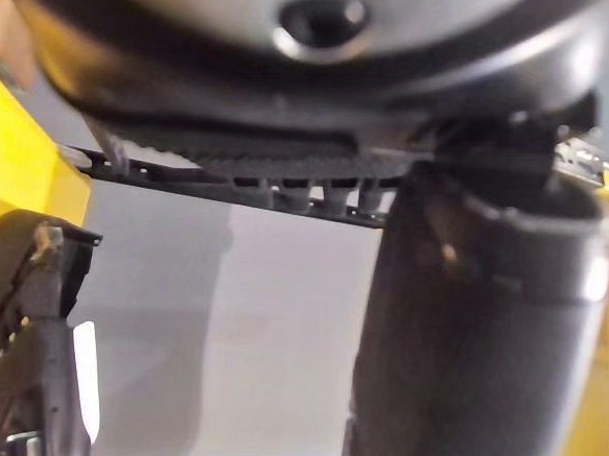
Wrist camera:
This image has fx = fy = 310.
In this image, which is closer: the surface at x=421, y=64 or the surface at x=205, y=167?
surface at x=421, y=64
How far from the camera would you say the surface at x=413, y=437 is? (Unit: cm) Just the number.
5.7
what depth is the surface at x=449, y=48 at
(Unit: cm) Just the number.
4.3
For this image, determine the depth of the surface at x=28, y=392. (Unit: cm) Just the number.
15.9
